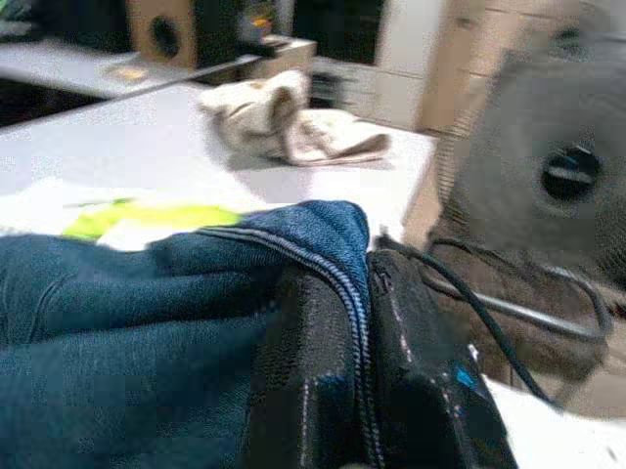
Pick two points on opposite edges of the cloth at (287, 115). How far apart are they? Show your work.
Physical size ≈ 34.5 cm
Endpoints: (202, 96), (389, 139)
Size in pixels = √((389 − 202)² + (139 − 96)²) = 192 px
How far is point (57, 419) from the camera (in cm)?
9.5
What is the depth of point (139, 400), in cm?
9.4
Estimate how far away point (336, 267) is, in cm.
7.6
